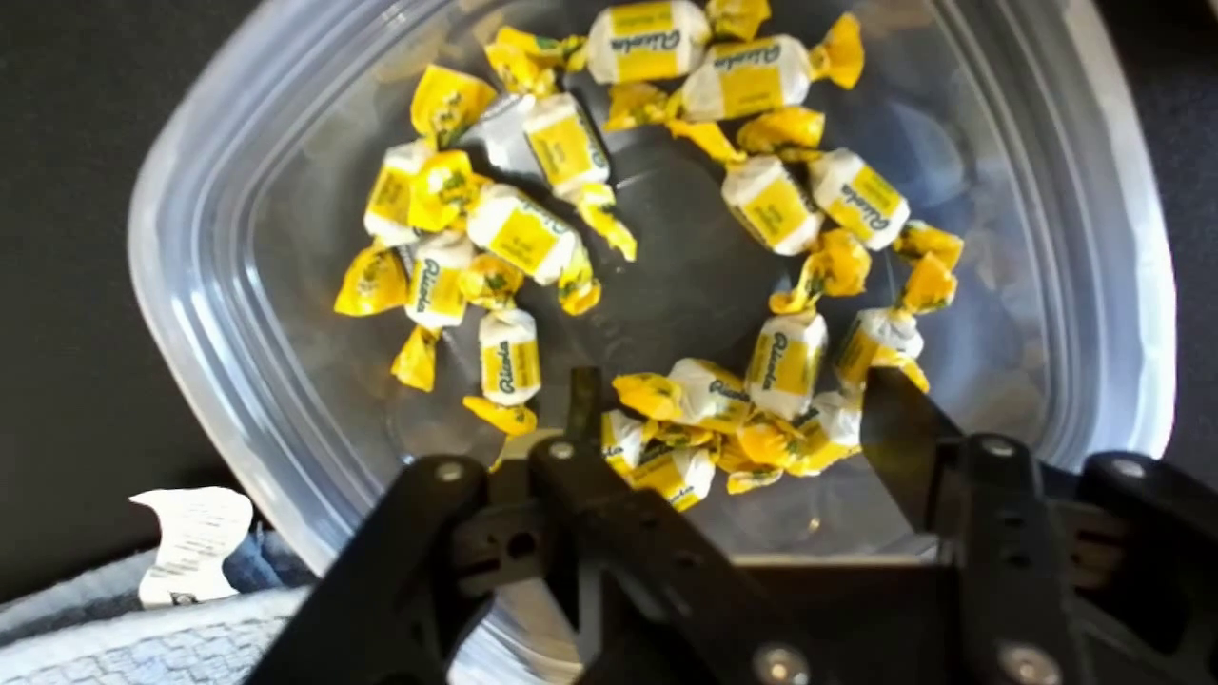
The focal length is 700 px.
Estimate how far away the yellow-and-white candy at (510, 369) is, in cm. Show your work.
Physical span ≈ 2.5 cm
Opposite edges: (507, 310), (512, 405)
Span in the image = √((512 - 507)² + (405 - 310)²) = 95 px
Distance = focal length × physical span / span in the image = 700 × 2.5 / 95 = 18.4 cm
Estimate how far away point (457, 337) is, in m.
0.186
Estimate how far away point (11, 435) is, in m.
0.204
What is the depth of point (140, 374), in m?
0.195
